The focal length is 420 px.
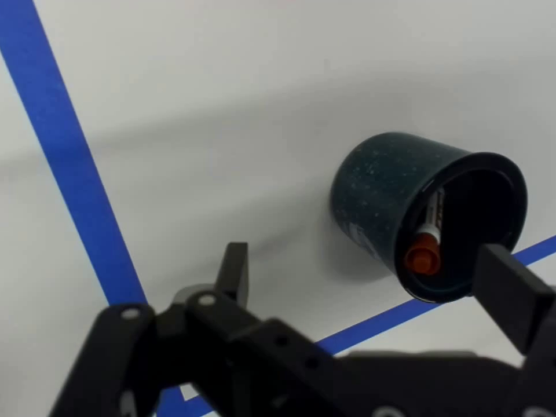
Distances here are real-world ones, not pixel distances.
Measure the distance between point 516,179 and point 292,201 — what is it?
14.7 centimetres

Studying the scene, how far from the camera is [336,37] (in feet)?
0.926

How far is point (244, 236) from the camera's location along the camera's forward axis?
0.309 metres

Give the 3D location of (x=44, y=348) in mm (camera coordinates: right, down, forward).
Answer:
(-155, 93, 282)

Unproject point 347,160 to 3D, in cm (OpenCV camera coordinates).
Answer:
(5.1, -3.6, 31.4)

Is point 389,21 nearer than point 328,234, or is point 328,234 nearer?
point 389,21

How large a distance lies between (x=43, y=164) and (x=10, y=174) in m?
0.017

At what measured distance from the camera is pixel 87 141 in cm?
24.8

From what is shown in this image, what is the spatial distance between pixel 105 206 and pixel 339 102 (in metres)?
0.171

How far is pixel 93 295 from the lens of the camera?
0.926 ft

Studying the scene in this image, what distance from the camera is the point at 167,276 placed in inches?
11.71

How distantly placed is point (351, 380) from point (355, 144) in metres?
0.256

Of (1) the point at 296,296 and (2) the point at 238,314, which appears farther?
(1) the point at 296,296

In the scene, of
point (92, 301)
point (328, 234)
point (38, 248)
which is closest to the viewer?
point (38, 248)

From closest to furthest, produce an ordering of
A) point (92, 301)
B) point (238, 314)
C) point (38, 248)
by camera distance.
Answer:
point (238, 314), point (38, 248), point (92, 301)

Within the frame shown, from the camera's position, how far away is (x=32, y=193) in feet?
0.808

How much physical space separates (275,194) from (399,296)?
16.5 centimetres

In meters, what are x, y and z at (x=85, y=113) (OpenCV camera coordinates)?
(-0.110, -0.054, 0.242)

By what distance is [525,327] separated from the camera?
129 mm

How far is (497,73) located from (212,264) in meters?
0.272

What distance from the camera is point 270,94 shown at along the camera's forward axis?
279 millimetres

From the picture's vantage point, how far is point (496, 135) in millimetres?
365

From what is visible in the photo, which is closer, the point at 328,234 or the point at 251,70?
the point at 251,70
